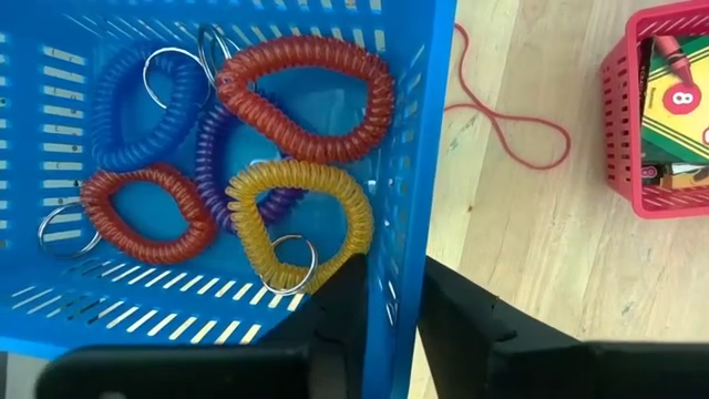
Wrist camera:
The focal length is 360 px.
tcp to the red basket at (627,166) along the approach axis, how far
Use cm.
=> Around 10.6 centimeters to go.
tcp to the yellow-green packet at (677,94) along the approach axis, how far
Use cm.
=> Around 10.8 centimeters to go.
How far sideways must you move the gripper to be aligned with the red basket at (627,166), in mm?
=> I'd say 147 millimeters right.
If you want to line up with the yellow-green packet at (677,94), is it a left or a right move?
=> Going by the photo, right.
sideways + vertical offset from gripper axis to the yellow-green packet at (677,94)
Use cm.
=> Go 16.6 centimeters right and 4.5 centimeters up.
